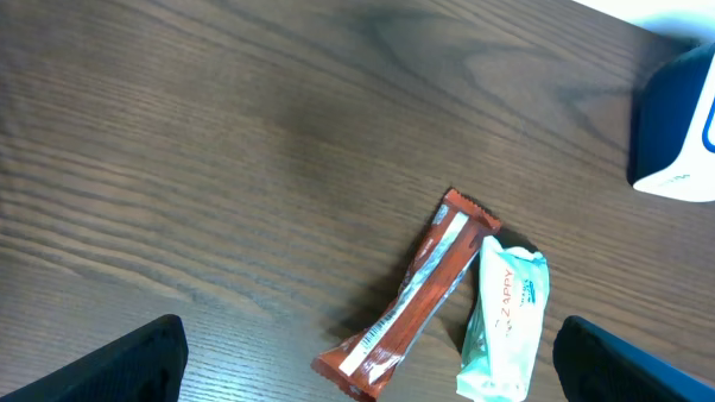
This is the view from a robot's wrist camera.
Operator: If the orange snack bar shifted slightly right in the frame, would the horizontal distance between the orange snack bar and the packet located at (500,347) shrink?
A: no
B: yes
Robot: B
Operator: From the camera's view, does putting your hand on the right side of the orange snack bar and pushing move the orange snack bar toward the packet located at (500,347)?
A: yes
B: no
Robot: B
